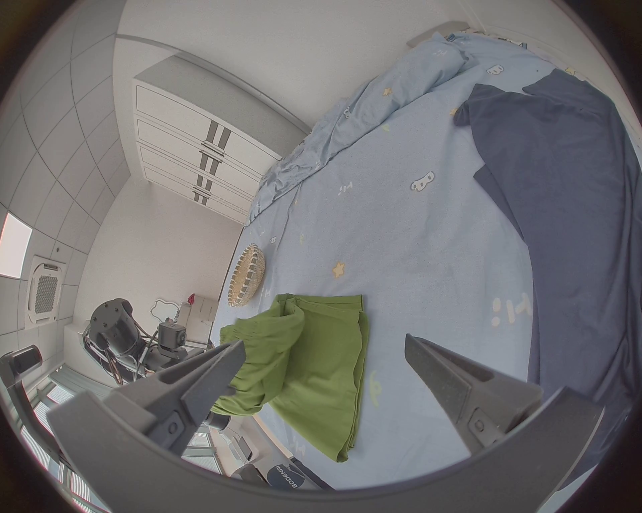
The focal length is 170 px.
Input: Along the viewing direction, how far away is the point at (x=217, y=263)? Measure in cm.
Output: It's roughly 330.3 cm from the lens.
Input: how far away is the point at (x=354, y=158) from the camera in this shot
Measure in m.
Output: The point at (x=354, y=158) sits about 0.487 m away.
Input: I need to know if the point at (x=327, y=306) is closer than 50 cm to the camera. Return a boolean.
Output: true
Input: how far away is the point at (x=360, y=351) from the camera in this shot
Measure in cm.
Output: Around 24.6 cm.
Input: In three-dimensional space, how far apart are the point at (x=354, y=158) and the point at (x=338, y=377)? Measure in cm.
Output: ~55.9 cm
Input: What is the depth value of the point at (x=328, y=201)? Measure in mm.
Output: 504 mm from the camera.
